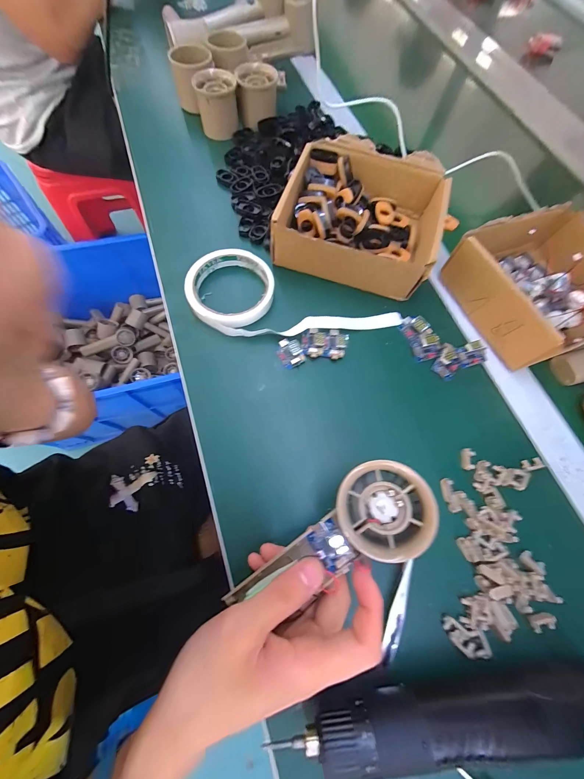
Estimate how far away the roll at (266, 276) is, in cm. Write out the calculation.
Opposite edges: (208, 254), (390, 328)
True size ≈ 21.5 cm
Size in pixels = √((390 − 208)² + (328 − 254)²) = 196 px
Focal length ≈ 280 px
Depth = focal length × true size ÷ size in pixels = 280 × 21.5 ÷ 196 = 30.7 cm
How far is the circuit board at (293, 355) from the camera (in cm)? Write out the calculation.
Opposite edges: (290, 339), (290, 369)
True size ≈ 3.0 cm
Size in pixels = 369 − 339 = 30 px
Depth = focal length × true size ÷ size in pixels = 280 × 3.0 ÷ 30 = 28.0 cm
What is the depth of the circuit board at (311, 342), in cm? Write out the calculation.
Opposite edges: (313, 329), (313, 359)
True size ≈ 3.1 cm
Size in pixels = 359 − 329 = 30 px
Depth = focal length × true size ÷ size in pixels = 280 × 3.1 ÷ 30 = 28.9 cm
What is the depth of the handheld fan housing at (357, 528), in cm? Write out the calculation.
Opposite edges: (231, 591), (433, 541)
True size ≈ 14.3 cm
Size in pixels = √((433 − 231)² + (591 − 541)²) = 208 px
Depth = focal length × true size ÷ size in pixels = 280 × 14.3 ÷ 208 = 19.2 cm
